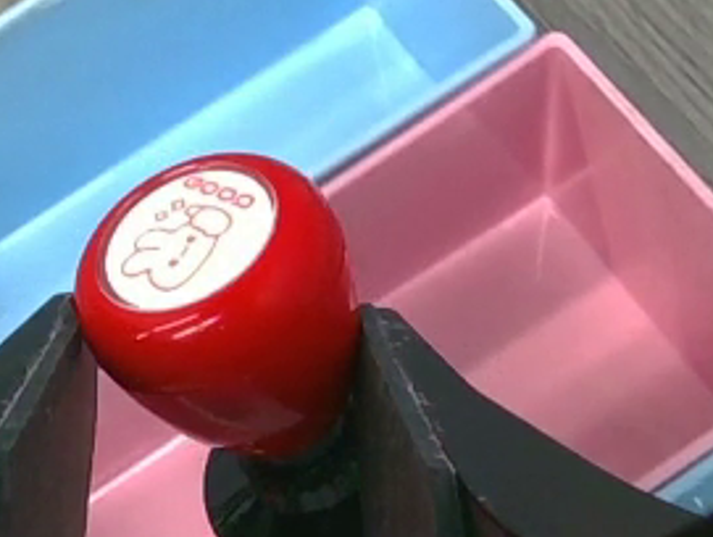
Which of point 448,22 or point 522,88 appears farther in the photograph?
point 448,22

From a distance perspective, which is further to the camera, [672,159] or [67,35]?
[67,35]

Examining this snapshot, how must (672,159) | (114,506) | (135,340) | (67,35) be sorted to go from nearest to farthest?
(135,340) → (672,159) → (67,35) → (114,506)

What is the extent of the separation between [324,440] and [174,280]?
3.5cm

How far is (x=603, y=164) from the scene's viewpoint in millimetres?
208

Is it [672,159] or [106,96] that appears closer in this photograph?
[672,159]

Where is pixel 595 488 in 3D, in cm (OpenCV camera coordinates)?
(1.9, 1.8, 8.6)

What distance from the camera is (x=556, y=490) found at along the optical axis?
84 millimetres

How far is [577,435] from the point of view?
9.33 inches

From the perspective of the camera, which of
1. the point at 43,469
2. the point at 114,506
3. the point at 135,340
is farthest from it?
the point at 114,506

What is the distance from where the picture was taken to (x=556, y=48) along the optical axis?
19.1cm

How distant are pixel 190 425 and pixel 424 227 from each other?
105mm

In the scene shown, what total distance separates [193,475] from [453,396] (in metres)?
0.148

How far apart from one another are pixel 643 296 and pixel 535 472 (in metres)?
0.156

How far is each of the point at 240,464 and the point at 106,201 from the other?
12.9cm

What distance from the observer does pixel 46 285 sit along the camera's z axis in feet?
0.865

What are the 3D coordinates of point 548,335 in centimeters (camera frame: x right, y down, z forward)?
(4.4, 1.5, 24.4)

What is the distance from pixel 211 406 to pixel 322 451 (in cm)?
2.7

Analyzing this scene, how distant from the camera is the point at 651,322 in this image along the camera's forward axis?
24.2 cm

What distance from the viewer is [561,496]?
3.26 inches

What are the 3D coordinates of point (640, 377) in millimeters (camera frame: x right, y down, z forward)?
(63, 24, 239)

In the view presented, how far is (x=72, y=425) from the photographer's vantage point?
0.115 meters

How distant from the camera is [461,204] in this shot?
9.07 inches
